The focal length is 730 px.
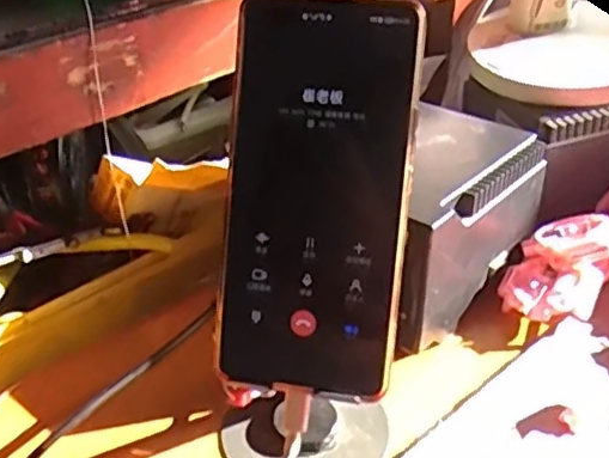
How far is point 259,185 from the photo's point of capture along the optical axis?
311 mm

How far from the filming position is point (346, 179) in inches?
12.02

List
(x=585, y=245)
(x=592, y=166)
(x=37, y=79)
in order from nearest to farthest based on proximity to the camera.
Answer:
1. (x=37, y=79)
2. (x=585, y=245)
3. (x=592, y=166)

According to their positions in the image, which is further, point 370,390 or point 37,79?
point 37,79

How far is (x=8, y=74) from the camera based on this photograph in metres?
0.336

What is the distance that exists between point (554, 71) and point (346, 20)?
250 mm

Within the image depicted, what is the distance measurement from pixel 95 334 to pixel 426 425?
0.208 m

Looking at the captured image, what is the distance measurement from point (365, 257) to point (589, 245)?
18.9 cm

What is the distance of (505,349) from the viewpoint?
416mm

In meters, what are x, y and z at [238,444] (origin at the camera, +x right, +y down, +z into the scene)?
(-0.032, 0.106, 0.360)

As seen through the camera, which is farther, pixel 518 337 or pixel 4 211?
pixel 4 211

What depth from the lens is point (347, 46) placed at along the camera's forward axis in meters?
0.299

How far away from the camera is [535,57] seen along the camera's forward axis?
19.86 inches

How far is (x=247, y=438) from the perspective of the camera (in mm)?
363

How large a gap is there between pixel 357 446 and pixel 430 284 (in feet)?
0.289

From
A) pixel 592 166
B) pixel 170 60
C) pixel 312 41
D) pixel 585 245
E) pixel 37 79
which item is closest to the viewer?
pixel 312 41

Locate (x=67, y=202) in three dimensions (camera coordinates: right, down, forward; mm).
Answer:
(-166, -18, 508)

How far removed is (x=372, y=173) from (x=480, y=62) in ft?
0.779

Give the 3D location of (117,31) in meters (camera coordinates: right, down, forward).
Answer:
(-0.094, -0.099, 0.366)

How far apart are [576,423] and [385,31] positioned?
201 mm

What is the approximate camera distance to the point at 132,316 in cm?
45.9

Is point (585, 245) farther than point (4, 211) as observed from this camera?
No

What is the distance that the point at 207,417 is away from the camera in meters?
0.376
